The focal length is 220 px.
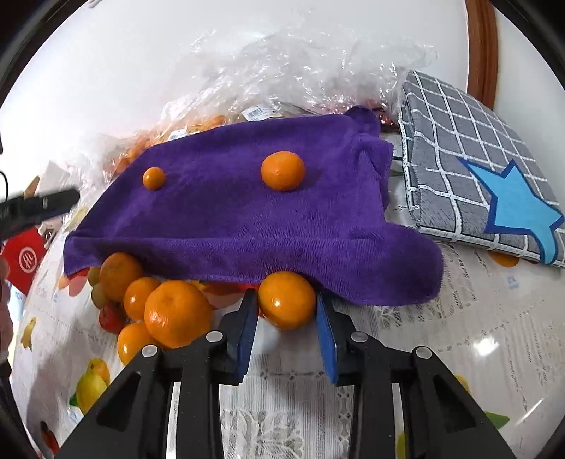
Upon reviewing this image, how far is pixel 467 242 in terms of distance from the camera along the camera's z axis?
0.121 metres

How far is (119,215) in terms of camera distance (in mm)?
229

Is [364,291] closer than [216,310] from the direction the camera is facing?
Yes

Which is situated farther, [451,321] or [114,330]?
[114,330]

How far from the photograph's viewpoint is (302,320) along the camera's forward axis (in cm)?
10.5

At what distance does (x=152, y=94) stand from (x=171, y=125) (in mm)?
129

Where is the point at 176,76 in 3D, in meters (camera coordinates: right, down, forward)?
(-0.228, -0.340, 0.316)

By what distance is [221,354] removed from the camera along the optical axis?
72 millimetres

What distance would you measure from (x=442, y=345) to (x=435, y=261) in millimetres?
51

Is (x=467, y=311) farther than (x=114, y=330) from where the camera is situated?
No

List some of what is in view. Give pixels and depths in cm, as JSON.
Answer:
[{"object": "purple towel", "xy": [247, 226], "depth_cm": 17.6}, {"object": "checked cushion", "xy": [459, 147], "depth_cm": 17.7}]

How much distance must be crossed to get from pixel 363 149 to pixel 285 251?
0.120 m

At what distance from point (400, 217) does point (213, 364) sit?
166 millimetres

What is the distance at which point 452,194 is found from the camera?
0.460ft

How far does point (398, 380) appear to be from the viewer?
61 mm

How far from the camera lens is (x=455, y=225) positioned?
0.398 ft

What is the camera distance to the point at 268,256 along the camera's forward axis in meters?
0.117

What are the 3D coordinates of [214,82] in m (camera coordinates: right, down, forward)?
(-0.133, -0.293, 0.315)
